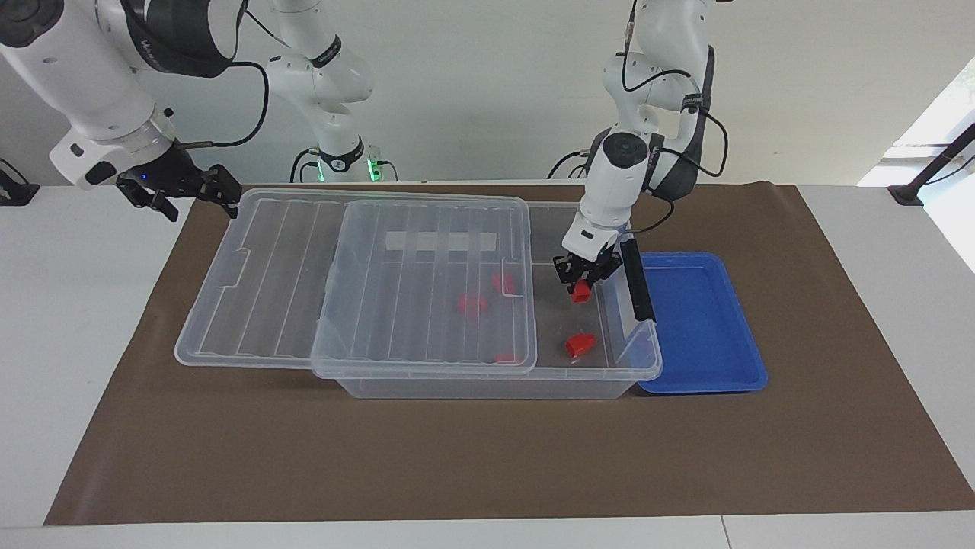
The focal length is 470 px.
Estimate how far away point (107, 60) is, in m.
0.484
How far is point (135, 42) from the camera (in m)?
0.507
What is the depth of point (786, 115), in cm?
185.6
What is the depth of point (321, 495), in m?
0.803
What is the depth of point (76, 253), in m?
1.085
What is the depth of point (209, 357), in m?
0.746
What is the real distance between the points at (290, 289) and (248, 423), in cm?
27.2
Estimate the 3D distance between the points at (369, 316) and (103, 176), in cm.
40.2
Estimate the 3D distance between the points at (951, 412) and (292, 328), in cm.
125.3
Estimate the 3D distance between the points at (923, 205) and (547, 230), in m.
1.014
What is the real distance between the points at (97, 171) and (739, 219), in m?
1.276
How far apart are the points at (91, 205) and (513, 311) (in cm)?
112.5
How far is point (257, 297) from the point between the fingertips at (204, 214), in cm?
16.1
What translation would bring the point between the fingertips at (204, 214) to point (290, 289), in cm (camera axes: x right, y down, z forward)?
10.0, 12.1, 8.6
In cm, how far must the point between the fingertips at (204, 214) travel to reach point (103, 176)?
19.2
